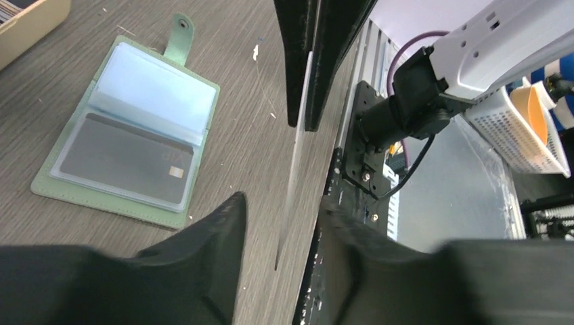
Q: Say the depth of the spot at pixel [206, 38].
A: 33.3 cm.
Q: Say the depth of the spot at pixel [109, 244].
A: 20.9 cm.
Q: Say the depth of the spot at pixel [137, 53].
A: 26.4 cm.
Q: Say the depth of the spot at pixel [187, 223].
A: 24.7 cm.
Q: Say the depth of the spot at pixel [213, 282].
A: 7.3 cm.
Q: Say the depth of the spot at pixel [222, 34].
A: 34.9 cm.
